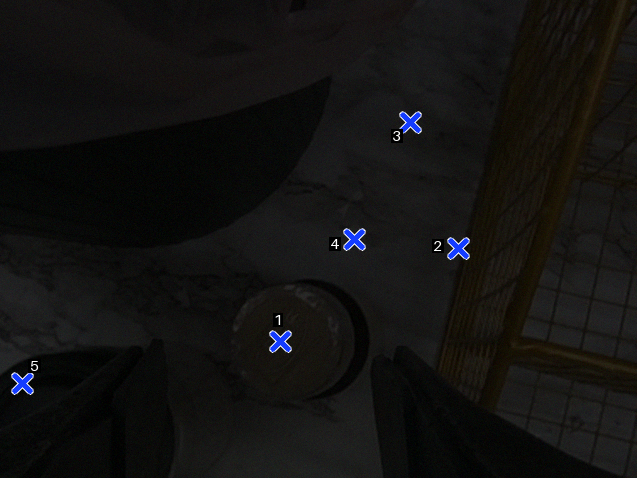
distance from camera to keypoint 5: 20 cm
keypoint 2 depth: 30 cm
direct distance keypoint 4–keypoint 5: 16 cm
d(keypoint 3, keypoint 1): 19 cm
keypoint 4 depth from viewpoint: 31 cm
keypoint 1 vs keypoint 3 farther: Keypoint 3
